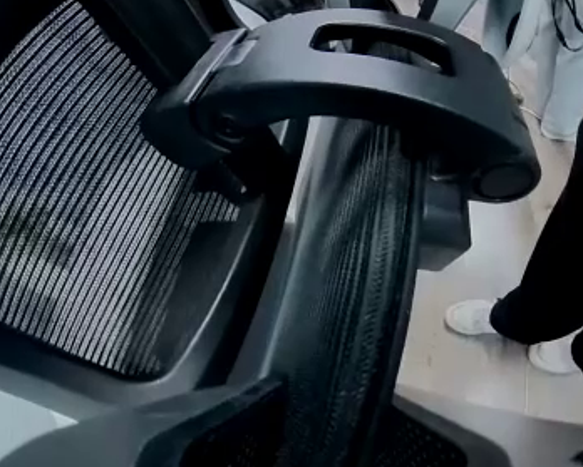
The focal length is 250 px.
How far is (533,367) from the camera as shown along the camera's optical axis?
47.6cm

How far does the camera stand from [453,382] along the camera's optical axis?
588 millimetres

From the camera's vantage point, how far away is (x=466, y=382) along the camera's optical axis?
56.6 centimetres

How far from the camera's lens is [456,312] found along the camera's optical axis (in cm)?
67.7

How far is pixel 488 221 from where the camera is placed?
2.483 ft

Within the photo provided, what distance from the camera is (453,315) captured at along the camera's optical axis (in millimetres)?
677

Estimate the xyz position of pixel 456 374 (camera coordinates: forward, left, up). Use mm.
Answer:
(594, -497, -421)

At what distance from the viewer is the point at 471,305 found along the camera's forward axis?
2.172ft

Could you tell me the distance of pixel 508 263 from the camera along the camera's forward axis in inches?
25.80

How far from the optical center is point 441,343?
0.66 metres
